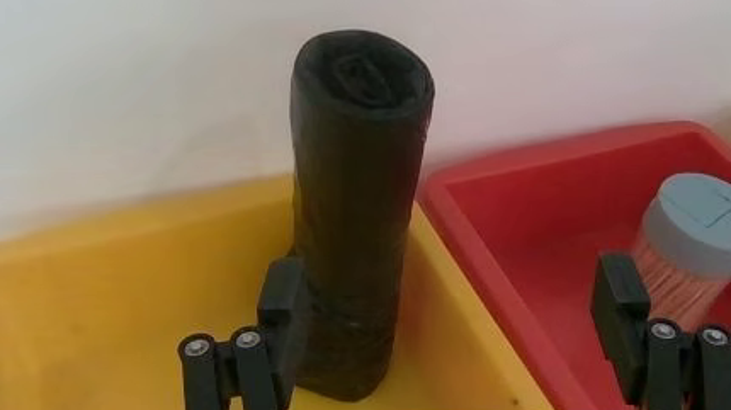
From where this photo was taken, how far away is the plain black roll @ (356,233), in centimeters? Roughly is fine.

23 centimeters

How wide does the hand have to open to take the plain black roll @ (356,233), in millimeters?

40 millimeters

